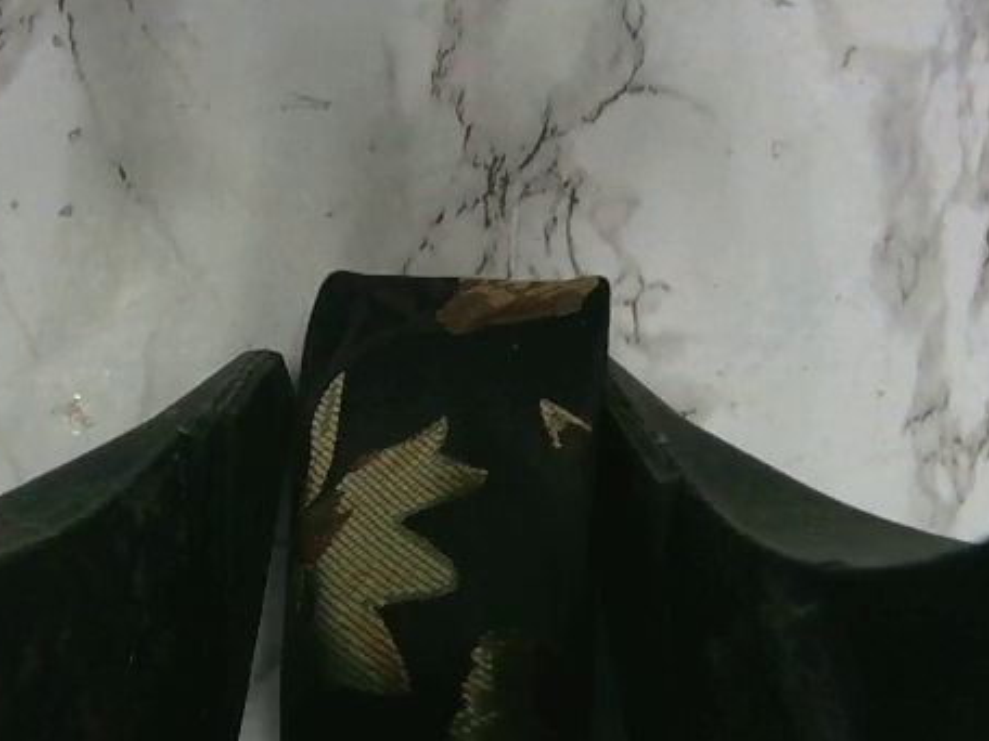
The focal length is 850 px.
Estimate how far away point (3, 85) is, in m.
0.16
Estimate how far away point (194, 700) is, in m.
0.10
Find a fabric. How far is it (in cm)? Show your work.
Pixel: (441, 609)
Opposite edges: (294, 521), (589, 535)
Span in the image = sqrt((589 - 294)^2 + (535 - 521)^2) = 295 px
Real span: about 3.6 cm
Depth = focal length * real span / span in the image = 850 * 3.6 / 295 = 10.4 cm
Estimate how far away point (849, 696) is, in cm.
5.1
